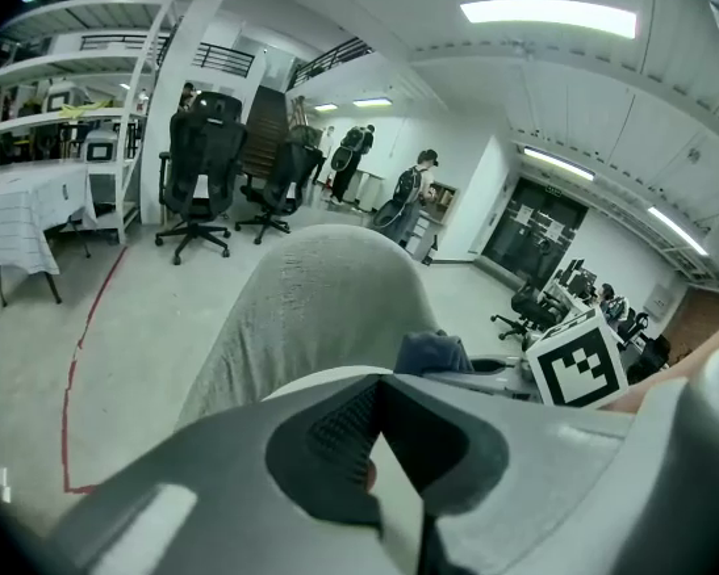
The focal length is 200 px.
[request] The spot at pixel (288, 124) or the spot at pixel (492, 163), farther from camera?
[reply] the spot at pixel (288, 124)
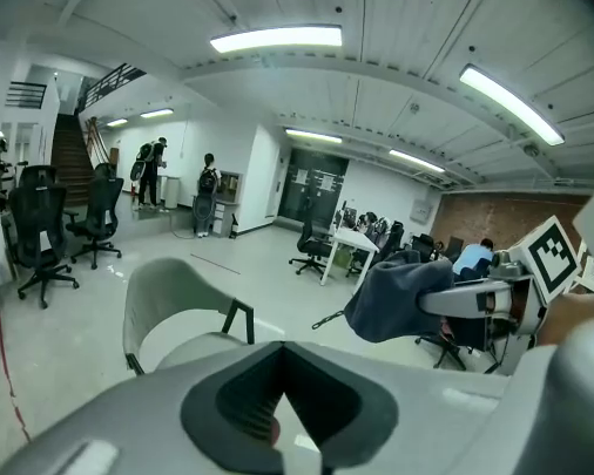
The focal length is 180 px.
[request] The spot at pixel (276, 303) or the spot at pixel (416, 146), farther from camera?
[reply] the spot at pixel (416, 146)
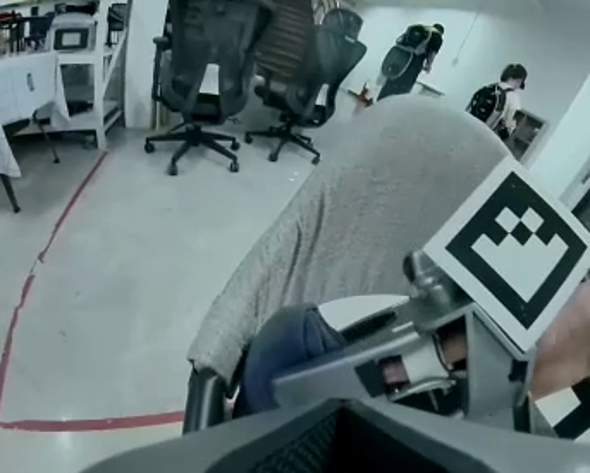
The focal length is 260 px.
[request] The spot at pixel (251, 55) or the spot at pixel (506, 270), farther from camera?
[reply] the spot at pixel (251, 55)
